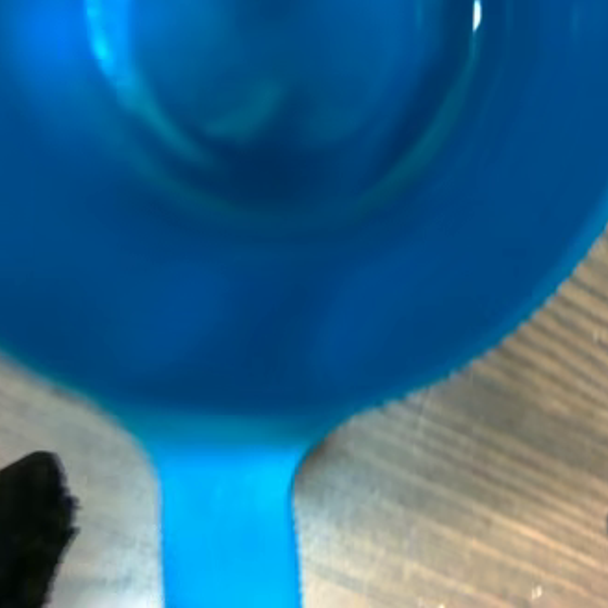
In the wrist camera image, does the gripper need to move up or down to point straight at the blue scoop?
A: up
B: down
A
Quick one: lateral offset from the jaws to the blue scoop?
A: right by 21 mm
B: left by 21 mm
B
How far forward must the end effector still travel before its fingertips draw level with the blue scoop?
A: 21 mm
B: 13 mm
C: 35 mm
C
